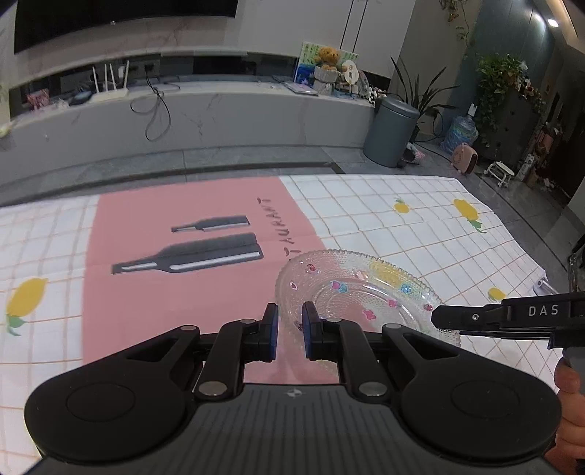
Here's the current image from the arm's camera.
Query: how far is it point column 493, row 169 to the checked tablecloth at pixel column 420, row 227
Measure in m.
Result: 2.534 m
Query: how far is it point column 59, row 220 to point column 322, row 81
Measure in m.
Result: 1.531 m
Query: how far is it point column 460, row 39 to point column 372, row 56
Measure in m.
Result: 0.973 m
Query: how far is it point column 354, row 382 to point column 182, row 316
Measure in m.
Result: 0.221 m
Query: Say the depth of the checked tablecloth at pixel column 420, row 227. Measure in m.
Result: 0.437 m
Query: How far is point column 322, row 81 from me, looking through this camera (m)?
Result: 1.394 m
